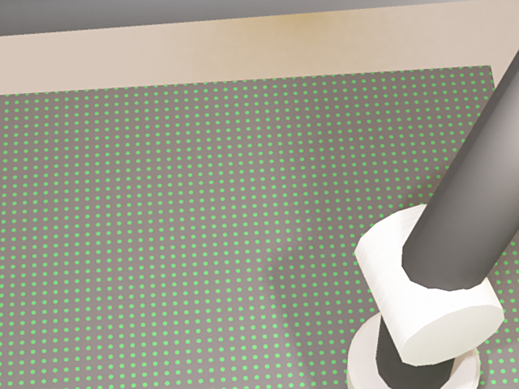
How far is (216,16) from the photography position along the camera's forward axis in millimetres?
874

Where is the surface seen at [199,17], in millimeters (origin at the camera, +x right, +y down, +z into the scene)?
(-35, -105, 874)

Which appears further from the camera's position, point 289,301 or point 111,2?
point 289,301

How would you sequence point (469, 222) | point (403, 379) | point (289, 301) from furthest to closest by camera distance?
point (289, 301) → point (403, 379) → point (469, 222)

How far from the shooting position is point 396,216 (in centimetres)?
112.6

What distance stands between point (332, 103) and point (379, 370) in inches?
12.34

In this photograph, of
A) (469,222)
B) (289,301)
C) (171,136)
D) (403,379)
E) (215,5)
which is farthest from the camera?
(171,136)

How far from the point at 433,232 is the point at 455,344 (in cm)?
11.6

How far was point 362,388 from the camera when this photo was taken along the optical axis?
4.078 ft

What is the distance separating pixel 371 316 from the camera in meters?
1.319

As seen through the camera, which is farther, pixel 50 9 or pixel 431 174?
pixel 431 174

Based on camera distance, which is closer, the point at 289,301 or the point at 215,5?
the point at 215,5

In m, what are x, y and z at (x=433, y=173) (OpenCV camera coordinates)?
(0.165, -0.020, 1.399)

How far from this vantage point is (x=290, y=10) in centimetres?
86.8

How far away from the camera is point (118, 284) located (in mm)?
1339

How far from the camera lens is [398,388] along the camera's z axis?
123.4 centimetres

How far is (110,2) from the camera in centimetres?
86.3

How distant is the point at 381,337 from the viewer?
120.3 centimetres

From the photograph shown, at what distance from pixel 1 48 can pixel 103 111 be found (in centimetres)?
107.8

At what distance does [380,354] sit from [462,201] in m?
0.239

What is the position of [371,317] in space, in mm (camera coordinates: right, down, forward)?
(98, 107, 1283)

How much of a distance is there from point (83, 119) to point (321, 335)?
1.073ft

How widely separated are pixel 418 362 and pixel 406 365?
0.183 feet
